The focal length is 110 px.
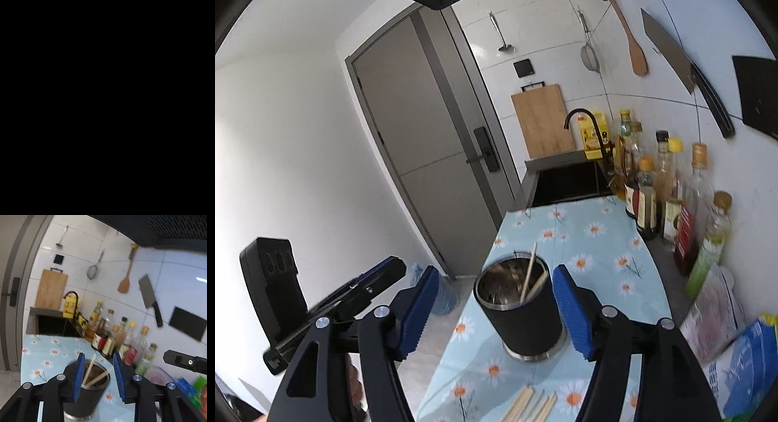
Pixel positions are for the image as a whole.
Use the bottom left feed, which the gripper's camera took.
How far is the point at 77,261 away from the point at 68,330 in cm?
69.3

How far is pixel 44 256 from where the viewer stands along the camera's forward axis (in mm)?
855

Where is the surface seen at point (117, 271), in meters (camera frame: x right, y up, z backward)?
(0.103, 0.355, -0.805)

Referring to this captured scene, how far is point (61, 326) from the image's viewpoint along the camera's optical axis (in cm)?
110.2

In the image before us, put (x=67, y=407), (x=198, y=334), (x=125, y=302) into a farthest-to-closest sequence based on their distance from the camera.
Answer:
(x=125, y=302)
(x=198, y=334)
(x=67, y=407)

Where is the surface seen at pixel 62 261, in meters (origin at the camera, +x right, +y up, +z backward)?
(-0.387, 0.557, -0.962)

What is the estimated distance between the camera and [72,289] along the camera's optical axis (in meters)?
1.126

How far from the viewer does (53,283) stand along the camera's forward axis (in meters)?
0.984

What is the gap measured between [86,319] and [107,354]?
0.568m

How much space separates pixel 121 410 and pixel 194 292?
545 mm

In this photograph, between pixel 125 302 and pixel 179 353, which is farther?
pixel 125 302

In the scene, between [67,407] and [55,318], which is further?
[55,318]

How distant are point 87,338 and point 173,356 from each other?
689 mm

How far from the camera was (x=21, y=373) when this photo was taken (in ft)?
1.021

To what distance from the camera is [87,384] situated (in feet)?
0.872

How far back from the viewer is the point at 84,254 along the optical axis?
1041 mm

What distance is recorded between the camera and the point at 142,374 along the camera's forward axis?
467 millimetres

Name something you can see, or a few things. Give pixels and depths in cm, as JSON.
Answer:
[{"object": "cleaver", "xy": [150, 298], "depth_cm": 54.0}, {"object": "strainer", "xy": [93, 271], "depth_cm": 101.6}, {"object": "wooden spatula", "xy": [124, 285], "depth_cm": 71.2}, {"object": "utensil holder", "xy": [87, 391], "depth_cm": 19.5}]
